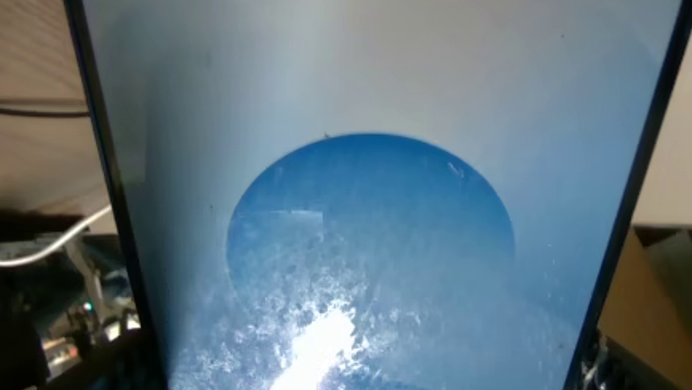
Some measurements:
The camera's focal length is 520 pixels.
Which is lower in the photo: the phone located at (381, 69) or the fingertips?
In the photo, the fingertips appear lower than the phone located at (381, 69).
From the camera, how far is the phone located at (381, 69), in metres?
0.07 m.
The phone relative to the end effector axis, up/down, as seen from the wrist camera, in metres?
Roughly 0.06 m up.
